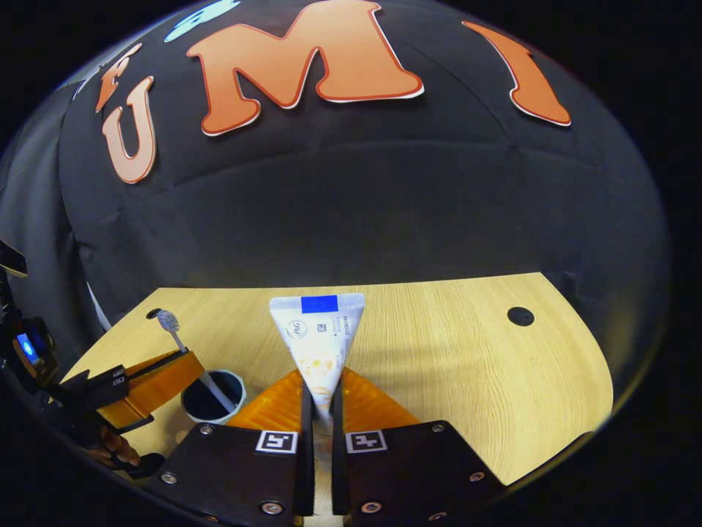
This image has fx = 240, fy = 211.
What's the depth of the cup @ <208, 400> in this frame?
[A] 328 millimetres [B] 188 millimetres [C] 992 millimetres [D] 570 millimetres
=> B
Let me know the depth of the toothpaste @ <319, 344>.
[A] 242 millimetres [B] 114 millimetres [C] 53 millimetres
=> B
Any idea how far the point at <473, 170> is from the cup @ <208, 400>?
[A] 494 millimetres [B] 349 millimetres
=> A
